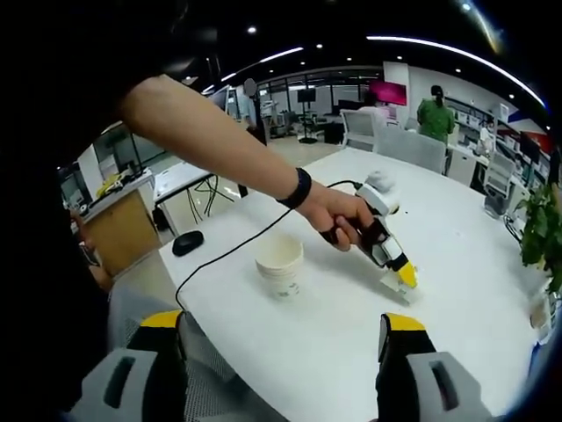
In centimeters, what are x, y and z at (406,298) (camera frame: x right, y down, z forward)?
(22.6, 13.5, 25.8)

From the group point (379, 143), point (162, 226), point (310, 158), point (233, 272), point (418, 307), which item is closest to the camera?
point (418, 307)

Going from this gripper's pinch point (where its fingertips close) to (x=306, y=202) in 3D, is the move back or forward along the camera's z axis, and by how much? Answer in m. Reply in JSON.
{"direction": "forward", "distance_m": 0.128}

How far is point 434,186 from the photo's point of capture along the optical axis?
61.3 cm

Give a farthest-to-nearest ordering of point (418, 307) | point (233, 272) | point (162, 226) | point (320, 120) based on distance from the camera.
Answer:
point (320, 120) > point (162, 226) > point (233, 272) > point (418, 307)

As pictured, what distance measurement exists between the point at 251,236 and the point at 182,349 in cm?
41.0

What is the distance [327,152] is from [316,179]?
2.826 metres

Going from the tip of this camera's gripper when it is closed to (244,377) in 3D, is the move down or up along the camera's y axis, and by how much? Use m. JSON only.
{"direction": "down", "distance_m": 0.179}

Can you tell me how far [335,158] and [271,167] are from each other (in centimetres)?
80.7

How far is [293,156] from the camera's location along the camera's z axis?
10.298ft

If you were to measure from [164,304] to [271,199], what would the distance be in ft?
1.522

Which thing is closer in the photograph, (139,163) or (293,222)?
(293,222)

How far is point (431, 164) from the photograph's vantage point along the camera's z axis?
75.8cm

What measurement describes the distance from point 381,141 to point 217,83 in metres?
0.939

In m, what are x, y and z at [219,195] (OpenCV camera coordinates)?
(-0.798, -0.362, 2.265)

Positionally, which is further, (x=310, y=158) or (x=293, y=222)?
(x=310, y=158)

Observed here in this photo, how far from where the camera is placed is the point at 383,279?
28.3 centimetres

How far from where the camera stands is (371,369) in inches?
7.43

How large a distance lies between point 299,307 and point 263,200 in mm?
406

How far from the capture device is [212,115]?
18.2 cm

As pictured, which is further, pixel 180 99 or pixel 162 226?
pixel 162 226

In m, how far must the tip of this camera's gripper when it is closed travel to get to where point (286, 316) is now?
0.196

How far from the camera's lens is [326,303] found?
302 millimetres

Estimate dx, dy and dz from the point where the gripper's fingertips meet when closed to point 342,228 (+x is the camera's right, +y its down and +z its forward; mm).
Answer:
(83, -49, 147)

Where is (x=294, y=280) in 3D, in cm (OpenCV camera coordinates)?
(2.1, 9.0, 28.0)

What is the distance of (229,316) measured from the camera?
300 mm

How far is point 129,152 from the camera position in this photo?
3803 millimetres
